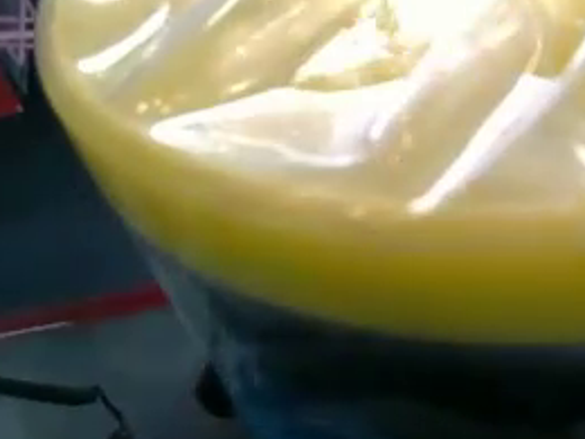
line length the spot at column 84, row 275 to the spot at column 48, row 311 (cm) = 6.6
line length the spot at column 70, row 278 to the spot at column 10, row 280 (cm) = 8.0
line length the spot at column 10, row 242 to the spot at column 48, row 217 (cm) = 5.7
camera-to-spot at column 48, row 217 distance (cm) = 101.9
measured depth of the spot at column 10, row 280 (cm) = 100.5
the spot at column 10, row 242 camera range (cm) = 101.9
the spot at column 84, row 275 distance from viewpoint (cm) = 98.7
